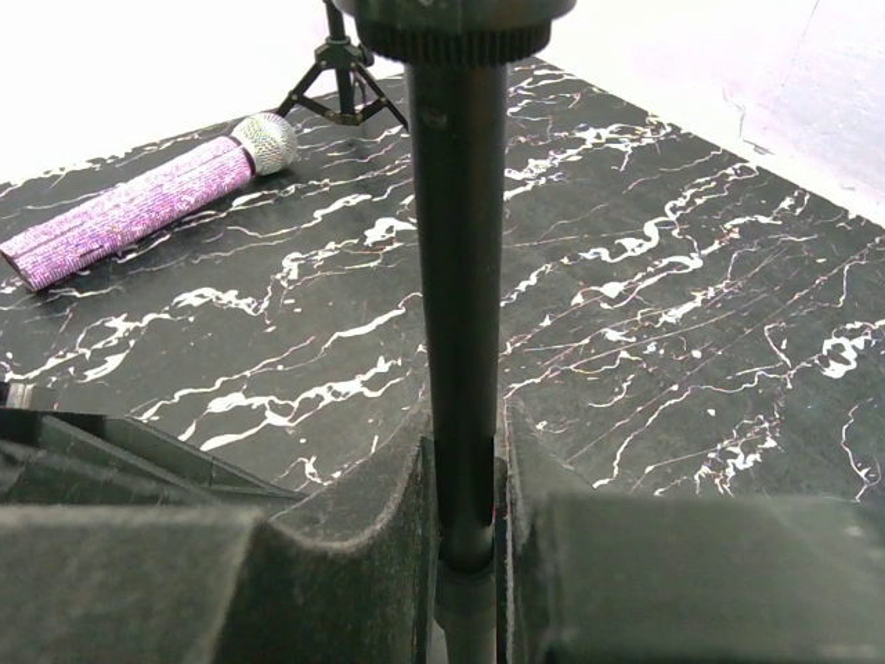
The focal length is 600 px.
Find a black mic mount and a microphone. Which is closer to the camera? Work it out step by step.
Black mic mount: pixel (462, 538), depth ≈ 11.9 cm
Microphone: pixel (62, 245), depth ≈ 41.5 cm
Comparison: 11.9 < 41.5
Closer to the camera: black mic mount
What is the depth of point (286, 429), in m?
0.345
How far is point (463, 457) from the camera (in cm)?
10.8
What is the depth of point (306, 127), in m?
0.601
